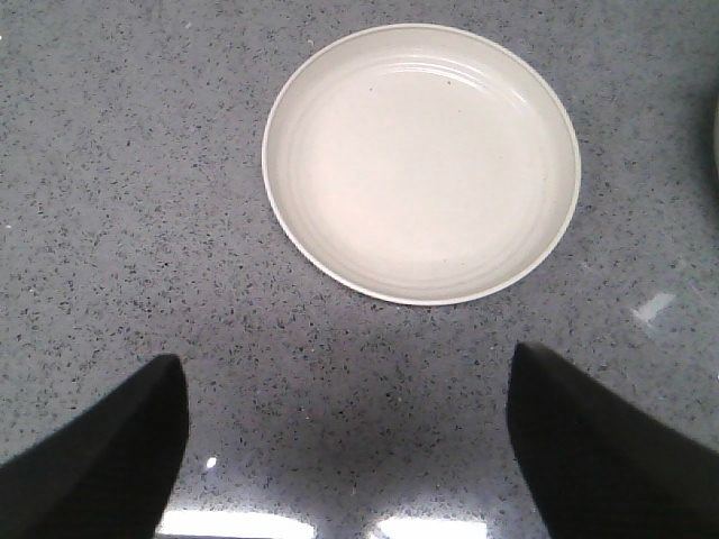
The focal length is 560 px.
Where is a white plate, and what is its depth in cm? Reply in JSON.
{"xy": [420, 151], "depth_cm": 36.8}
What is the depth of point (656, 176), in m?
0.372
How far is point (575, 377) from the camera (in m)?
0.101
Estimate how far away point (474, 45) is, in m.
0.379
